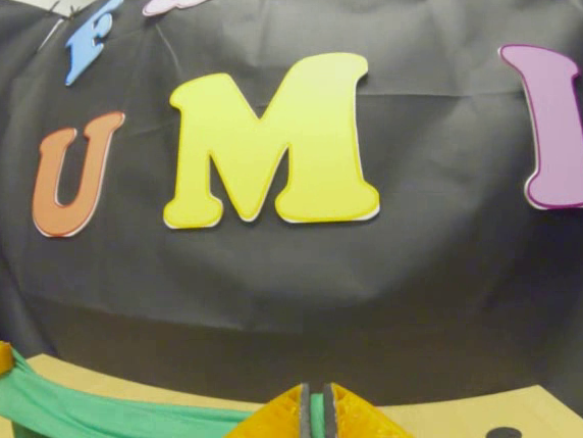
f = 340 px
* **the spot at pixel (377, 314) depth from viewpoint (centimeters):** 42.5
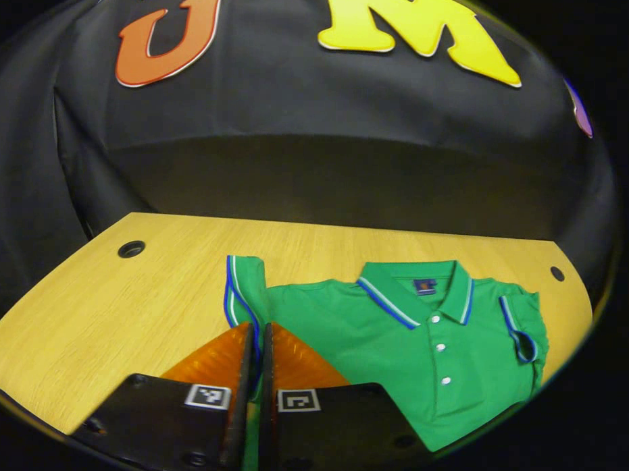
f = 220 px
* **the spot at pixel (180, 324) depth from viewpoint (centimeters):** 18.7
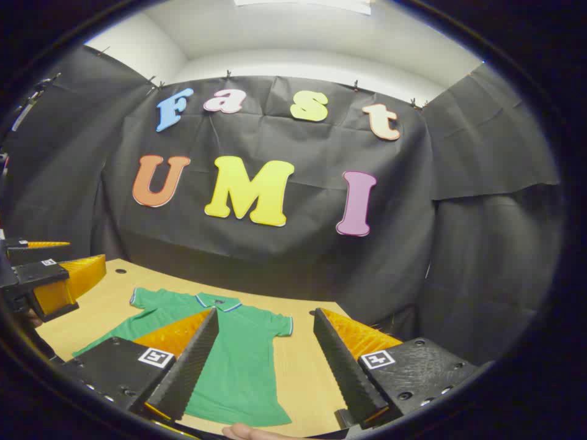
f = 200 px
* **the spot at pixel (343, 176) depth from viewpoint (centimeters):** 83.2
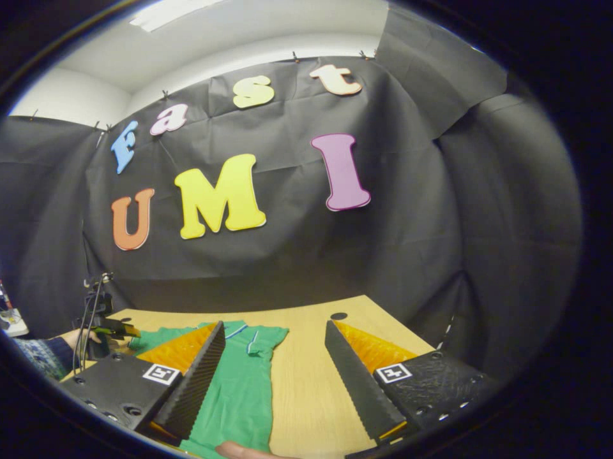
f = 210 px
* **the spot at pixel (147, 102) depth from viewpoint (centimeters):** 78.1
